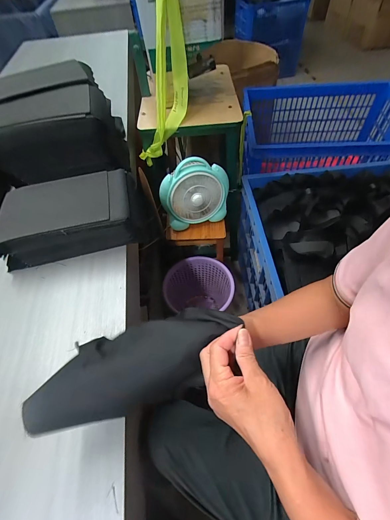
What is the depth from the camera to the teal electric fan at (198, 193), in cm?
90.6
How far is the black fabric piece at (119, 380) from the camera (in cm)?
32.5
